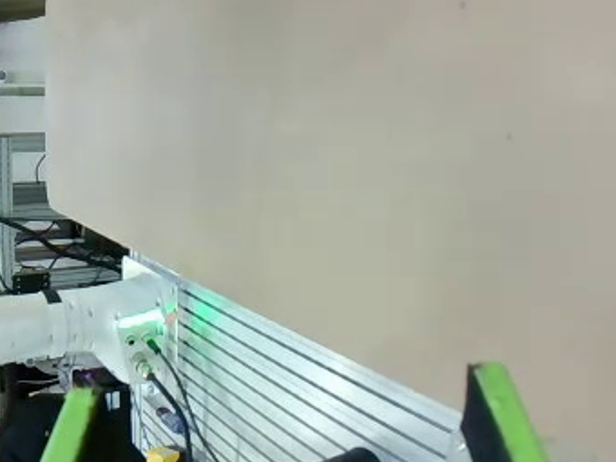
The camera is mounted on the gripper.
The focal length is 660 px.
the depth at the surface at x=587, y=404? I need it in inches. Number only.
13.9
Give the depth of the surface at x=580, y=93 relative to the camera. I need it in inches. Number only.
13.5
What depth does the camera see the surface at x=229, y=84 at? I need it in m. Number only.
0.626
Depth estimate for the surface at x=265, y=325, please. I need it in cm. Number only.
84.1
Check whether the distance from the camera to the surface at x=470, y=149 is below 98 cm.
Yes.
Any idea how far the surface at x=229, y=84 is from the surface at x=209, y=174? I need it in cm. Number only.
10.3
